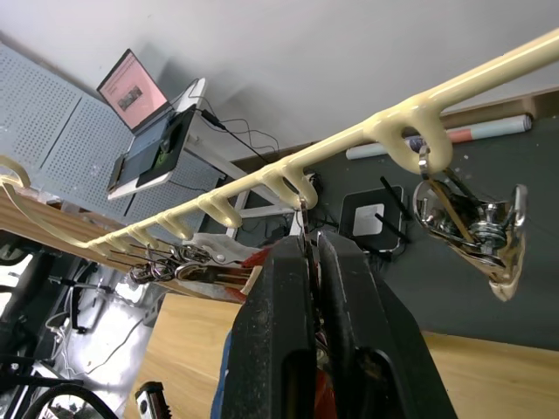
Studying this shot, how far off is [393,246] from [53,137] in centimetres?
149.1

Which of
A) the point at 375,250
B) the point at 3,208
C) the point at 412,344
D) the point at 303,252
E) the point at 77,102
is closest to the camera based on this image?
the point at 412,344

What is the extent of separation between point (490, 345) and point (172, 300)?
504 millimetres

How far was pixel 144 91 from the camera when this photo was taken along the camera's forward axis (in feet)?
4.085

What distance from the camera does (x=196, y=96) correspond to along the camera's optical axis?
1104 mm

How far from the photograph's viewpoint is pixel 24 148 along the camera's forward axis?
1.436 meters

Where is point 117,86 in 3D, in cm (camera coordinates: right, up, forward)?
(-62.8, 46.6, 129.9)

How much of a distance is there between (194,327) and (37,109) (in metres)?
1.451

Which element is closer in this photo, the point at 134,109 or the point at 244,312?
the point at 244,312

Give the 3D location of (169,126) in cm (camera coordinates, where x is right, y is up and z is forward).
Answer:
(-38.6, 28.3, 117.8)

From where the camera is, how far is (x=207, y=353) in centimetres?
47.9

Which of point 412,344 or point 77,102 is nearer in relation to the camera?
point 412,344

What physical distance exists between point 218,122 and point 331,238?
1.075 meters

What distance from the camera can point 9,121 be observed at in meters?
1.404

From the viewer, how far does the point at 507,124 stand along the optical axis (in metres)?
0.977

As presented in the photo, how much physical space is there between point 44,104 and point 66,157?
0.797ft

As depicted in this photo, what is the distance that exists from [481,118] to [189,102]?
3.047 ft

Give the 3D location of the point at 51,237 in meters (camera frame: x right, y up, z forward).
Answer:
(-0.292, -0.038, 0.428)

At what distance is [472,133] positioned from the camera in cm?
103.5

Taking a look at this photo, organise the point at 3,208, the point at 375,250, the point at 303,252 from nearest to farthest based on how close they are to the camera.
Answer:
the point at 303,252 → the point at 3,208 → the point at 375,250

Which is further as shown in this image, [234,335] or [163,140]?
[163,140]

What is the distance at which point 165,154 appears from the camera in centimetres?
109.5

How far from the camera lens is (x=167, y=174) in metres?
1.011
